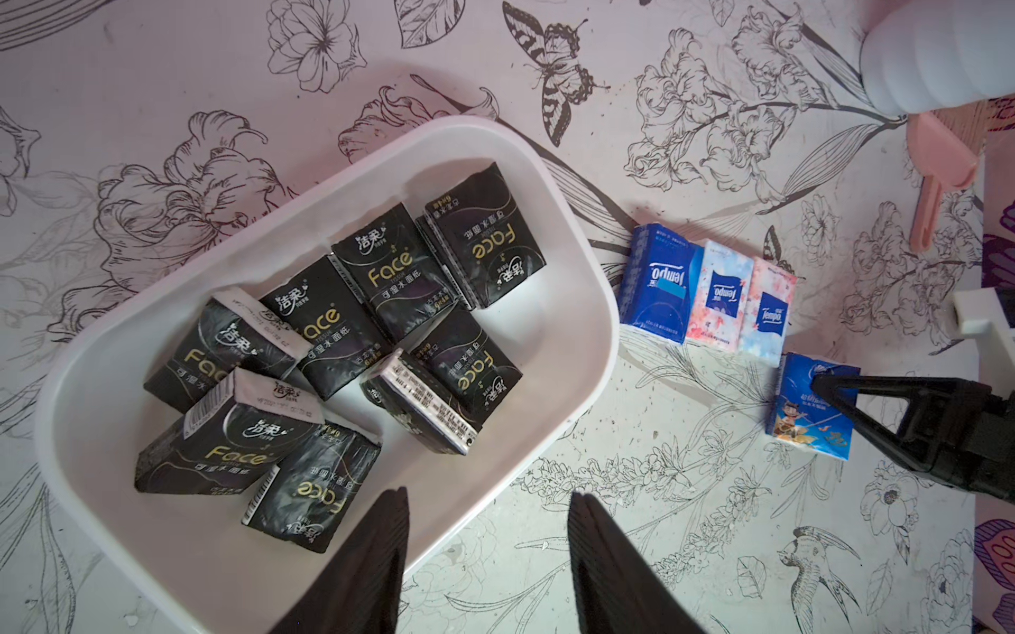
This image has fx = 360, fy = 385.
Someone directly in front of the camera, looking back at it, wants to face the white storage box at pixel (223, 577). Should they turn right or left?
right

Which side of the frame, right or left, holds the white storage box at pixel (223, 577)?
left

